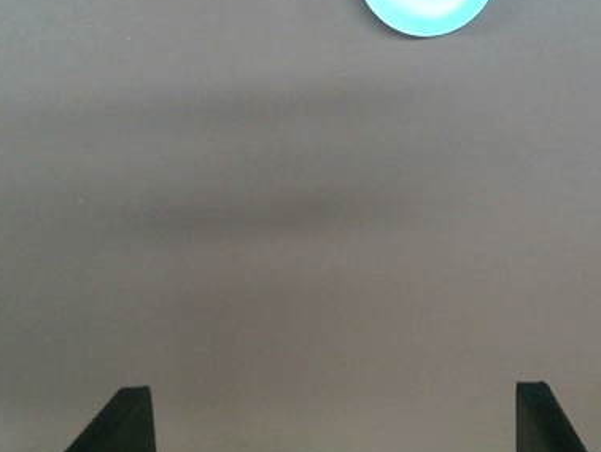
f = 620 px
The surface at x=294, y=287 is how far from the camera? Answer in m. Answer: 0.648
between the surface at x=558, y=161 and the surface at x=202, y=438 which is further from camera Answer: surface at x=202, y=438
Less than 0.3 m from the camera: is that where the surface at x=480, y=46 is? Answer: No.
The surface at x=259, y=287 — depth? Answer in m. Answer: 0.655
